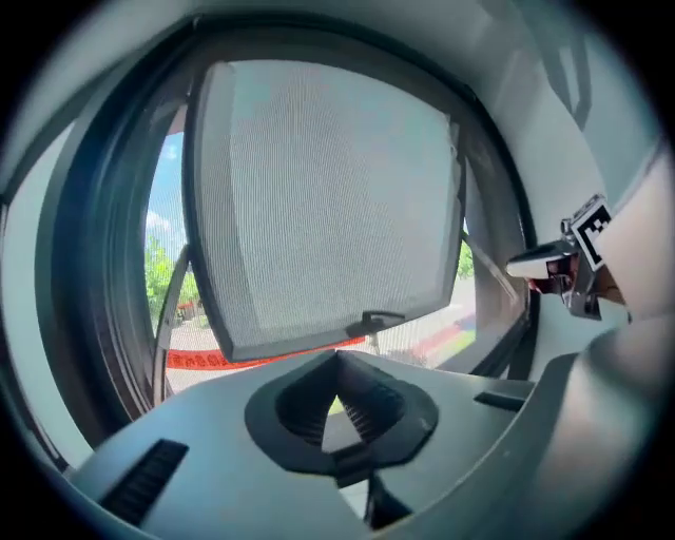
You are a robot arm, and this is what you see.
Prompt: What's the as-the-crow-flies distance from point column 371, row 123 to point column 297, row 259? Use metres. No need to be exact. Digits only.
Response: 0.41

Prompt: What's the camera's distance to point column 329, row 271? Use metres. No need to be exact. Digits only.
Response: 0.41

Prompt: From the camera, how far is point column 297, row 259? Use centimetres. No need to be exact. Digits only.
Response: 37

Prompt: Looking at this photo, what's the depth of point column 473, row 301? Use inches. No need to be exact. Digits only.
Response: 22

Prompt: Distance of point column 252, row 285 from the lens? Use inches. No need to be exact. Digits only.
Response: 14

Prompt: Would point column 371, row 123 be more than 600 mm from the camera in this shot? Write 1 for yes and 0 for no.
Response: 0

